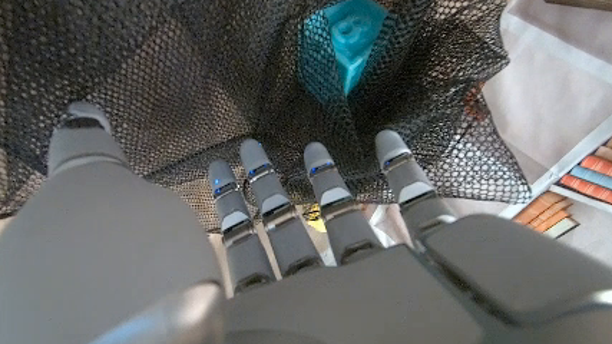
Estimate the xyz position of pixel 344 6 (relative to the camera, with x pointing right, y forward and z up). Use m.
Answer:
(0.024, 0.240, 0.106)

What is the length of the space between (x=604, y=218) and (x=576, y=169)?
8.0 centimetres

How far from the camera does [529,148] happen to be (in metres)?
0.62

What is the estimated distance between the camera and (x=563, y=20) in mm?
534

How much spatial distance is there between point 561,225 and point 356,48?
59.1cm

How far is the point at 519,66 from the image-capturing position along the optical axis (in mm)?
587

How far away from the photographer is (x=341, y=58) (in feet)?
0.75

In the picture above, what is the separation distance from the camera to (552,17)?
1.772 feet

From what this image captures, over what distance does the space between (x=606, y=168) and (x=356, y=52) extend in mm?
525

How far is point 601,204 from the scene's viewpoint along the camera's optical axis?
594 millimetres

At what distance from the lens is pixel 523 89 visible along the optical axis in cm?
59.6

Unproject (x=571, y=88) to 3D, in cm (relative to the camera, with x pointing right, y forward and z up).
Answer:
(37.0, 55.9, 10.9)

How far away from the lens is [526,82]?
59.0cm

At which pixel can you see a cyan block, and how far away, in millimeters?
(351, 39), 232 millimeters

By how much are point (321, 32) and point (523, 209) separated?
0.60m

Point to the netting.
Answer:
(75, 20)
